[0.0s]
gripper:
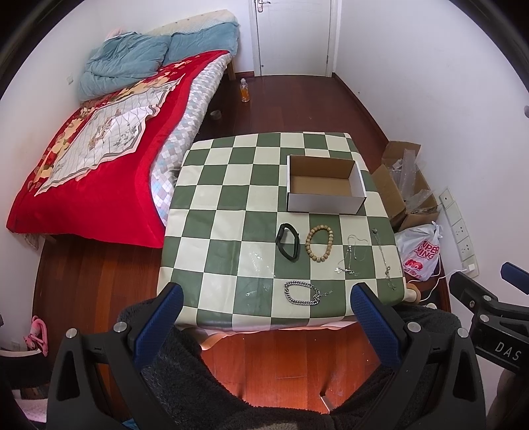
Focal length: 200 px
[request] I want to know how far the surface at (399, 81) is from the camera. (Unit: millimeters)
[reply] 831
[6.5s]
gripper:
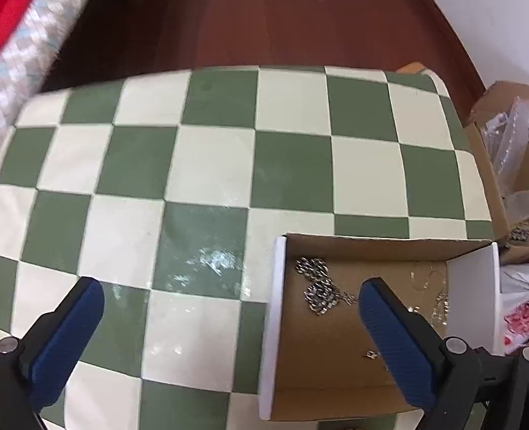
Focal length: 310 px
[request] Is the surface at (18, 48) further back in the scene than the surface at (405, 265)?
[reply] Yes
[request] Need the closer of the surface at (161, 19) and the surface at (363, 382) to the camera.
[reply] surface at (363, 382)
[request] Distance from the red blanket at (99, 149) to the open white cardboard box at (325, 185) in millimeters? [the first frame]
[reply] 958
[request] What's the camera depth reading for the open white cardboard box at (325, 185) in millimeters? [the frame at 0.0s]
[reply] 513
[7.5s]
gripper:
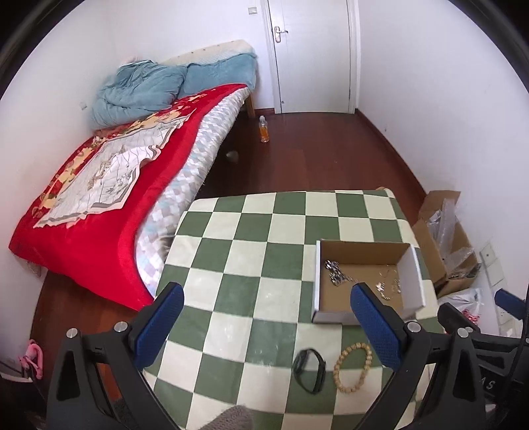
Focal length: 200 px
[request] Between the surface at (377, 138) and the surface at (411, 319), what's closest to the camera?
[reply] surface at (411, 319)
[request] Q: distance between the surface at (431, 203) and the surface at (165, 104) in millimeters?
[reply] 1950
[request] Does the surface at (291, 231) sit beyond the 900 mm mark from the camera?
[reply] No
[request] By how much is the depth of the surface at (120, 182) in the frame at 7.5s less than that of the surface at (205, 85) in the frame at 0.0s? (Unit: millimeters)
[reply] 315
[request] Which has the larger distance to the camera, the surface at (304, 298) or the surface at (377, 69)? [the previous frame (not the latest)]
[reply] surface at (377, 69)
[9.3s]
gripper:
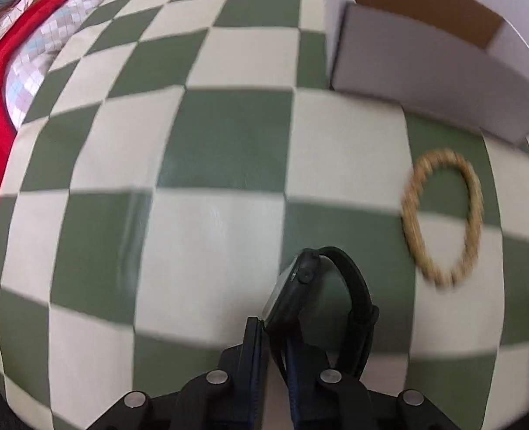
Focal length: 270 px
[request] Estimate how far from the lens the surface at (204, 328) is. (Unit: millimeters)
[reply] 123
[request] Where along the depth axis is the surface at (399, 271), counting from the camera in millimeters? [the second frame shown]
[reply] 259
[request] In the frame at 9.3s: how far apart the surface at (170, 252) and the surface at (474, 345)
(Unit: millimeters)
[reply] 188
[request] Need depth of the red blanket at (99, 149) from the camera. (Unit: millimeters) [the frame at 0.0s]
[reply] 645
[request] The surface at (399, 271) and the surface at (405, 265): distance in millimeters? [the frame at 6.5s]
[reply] 8
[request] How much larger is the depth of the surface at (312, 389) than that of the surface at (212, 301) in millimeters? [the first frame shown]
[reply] 211
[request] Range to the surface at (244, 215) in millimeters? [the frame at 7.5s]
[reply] 475
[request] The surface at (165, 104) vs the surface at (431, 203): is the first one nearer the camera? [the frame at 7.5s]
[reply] No
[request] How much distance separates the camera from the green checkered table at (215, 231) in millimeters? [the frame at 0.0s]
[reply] 462
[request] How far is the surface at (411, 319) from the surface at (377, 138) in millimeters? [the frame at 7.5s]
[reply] 1770
